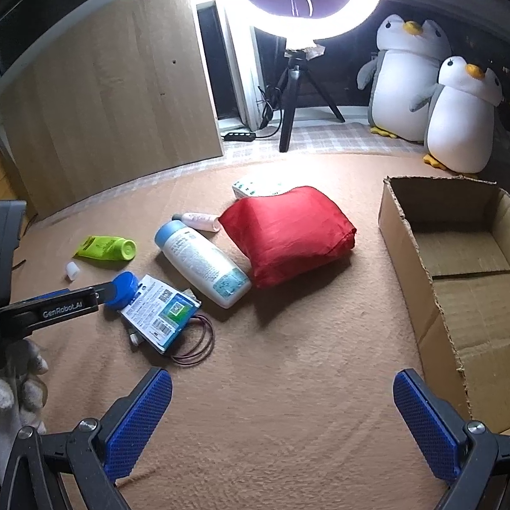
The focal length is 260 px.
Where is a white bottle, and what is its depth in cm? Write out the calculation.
Position in the image: (198, 260)
Opposite edges: (186, 278), (216, 246)
Span in the image = √((216 - 186)² + (278 - 246)²) = 44 px
Physical span ≈ 4.5 cm
Distance from the camera = focal length · physical span / span in the image = 260 · 4.5 / 44 = 26.6 cm
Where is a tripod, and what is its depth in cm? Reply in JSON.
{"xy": [284, 85], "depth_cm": 36.5}
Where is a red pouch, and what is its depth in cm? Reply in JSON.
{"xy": [296, 231], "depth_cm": 23.1}
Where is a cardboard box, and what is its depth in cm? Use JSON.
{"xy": [497, 324], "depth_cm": 19.4}
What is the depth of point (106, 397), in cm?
20.8
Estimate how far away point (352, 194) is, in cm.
31.9
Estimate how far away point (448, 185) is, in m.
0.231
